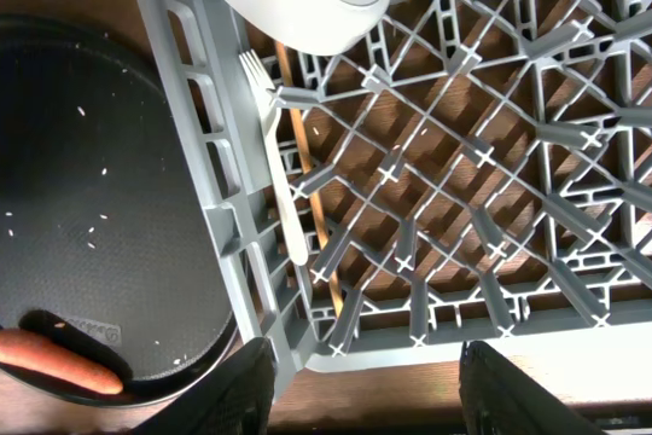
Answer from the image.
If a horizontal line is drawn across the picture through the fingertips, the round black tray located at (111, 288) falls above it.
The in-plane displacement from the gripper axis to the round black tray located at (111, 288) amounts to 0.25 m left and 0.15 m down.
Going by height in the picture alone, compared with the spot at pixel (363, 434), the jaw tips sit higher.
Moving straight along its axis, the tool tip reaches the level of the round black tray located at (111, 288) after 0.24 m.
